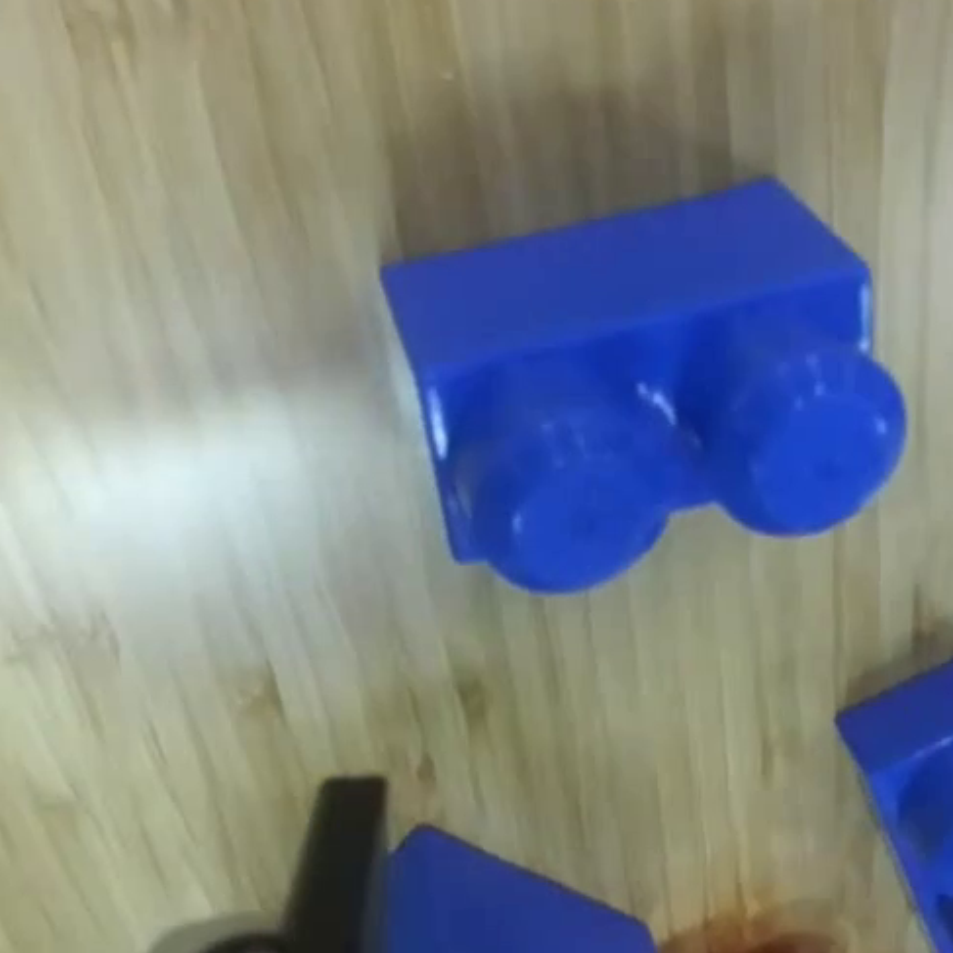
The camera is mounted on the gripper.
Operator: If a robot cleared objects in order of distance from the camera, farthest first, would the chunky blue studded plastic brick at pixel <480, 920> be cleared before the blue block at pixel <646, 368>?
Robot: yes
Operator: Starting your eye at the chunky blue studded plastic brick at pixel <480, 920> in the image and moving it to the blue block at pixel <646, 368>, does your gaze move right or left?
Robot: right
Operator: Would the chunky blue studded plastic brick at pixel <480, 920> need a longer hook than the blue block at pixel <646, 368> to pull it in to the camera?
Robot: yes
Operator: In pixel coordinates where y counts downward from the top row, which of the blue block at pixel <646, 368> or the chunky blue studded plastic brick at pixel <480, 920> has the larger y value?
Robot: the chunky blue studded plastic brick
Operator: Suppose the blue block at pixel <646, 368> moved straight down the image without any sideways drift. Would it end up in the left half of the frame?
Robot: no
